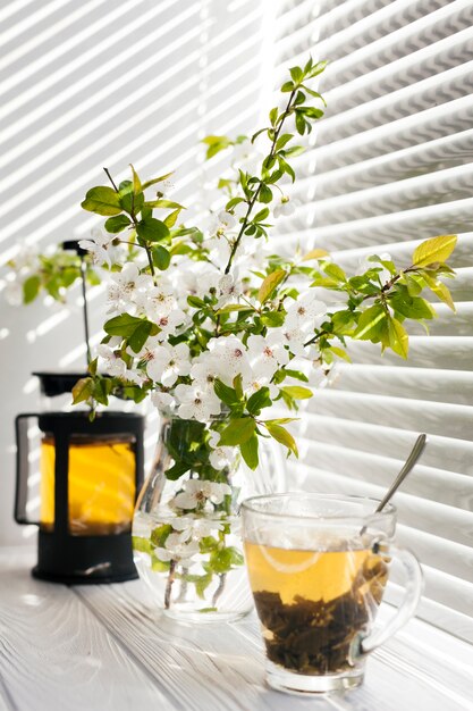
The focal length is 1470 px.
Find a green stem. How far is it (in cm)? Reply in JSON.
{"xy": [259, 189], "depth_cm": 88.4}
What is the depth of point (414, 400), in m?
0.996
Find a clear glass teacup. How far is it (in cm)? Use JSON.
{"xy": [321, 586], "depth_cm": 79.2}
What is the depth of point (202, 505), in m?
0.916
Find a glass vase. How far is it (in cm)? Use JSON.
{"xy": [196, 523], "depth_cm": 91.2}
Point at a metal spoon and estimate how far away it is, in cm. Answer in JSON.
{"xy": [402, 474], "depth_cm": 81.9}
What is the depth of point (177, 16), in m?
1.237
